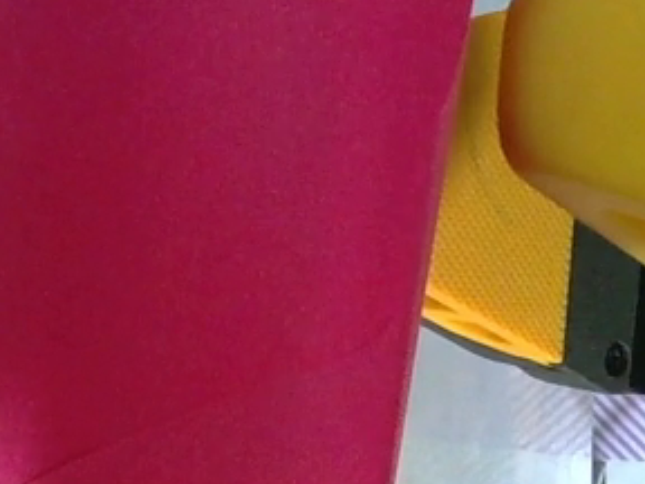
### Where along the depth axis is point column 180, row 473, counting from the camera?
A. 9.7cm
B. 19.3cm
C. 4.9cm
A

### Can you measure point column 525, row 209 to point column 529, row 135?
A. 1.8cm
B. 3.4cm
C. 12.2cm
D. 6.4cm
D

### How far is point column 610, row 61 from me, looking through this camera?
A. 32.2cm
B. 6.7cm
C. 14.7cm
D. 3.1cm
B

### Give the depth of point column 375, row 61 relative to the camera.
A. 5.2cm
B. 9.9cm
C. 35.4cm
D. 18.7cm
B

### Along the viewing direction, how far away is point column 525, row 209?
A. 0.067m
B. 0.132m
B

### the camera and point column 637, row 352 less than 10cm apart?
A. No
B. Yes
A

